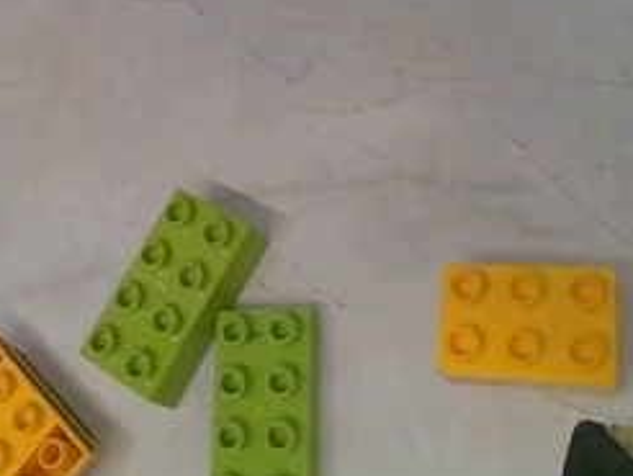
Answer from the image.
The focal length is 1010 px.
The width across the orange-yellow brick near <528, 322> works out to 32 mm.
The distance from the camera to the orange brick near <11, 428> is 324 mm.
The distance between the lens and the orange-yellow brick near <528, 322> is 278 mm.
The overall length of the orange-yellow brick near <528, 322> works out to 48 mm.
